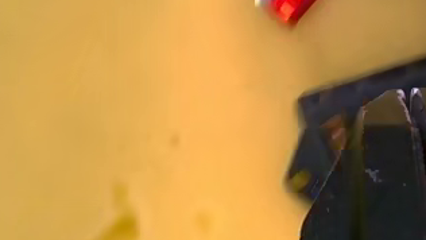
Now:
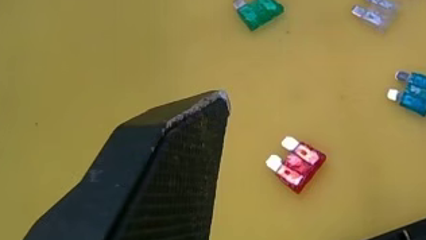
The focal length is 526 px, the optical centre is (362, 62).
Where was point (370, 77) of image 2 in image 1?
out of view
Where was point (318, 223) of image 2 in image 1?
[313, 59]
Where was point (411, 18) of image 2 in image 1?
out of view
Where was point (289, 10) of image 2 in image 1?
out of view
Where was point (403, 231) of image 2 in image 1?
[406, 64]
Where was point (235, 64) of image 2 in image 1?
out of view
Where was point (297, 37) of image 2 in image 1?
out of view
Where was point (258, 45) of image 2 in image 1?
out of view
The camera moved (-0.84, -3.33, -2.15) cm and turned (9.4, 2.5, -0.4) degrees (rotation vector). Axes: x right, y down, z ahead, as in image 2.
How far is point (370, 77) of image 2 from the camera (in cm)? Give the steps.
Match in image 1: out of view, so can't triangulate
Estimated depth ≈ 23.7 cm
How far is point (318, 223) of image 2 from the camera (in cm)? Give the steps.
Match in image 1: (313, 59)
Lens distortion: small
Without the rotation = (313, 59) rotated by (-9.4, -2.5, 0.4) degrees = (289, 146)
Parallax in y = 146 - 223 = -77 px
Pixels from centre = 146 - 62 = 84 px
Depth = (focal length · move down - pixels from centre · move ahead) / parallax = (526 · (-3.33) - 84 · (-2.15)) / (-77) = (-1751.58 - (-180.6)) / (-77) = -1570.98 / (-77) = 20.4 cm
